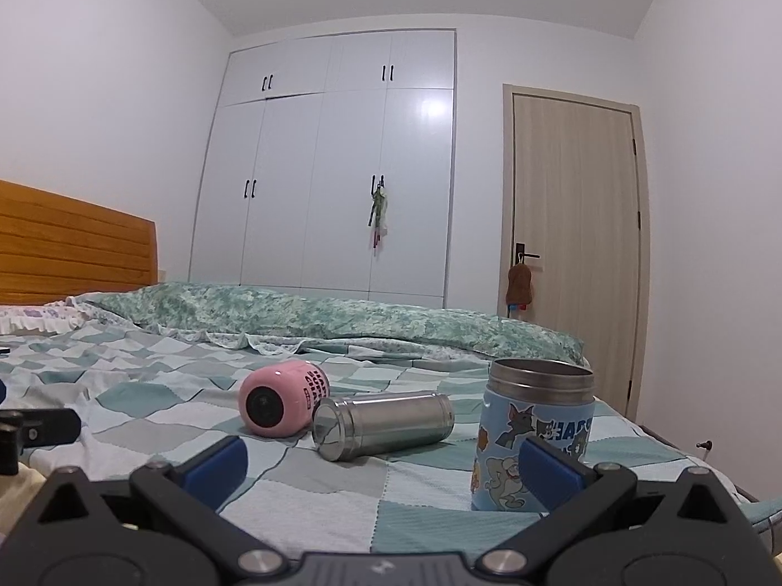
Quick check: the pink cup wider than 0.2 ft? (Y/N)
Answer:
Y
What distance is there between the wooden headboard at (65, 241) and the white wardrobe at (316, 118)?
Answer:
Best guess: 5.7 ft.
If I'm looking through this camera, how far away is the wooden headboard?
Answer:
4.8 ft or so.
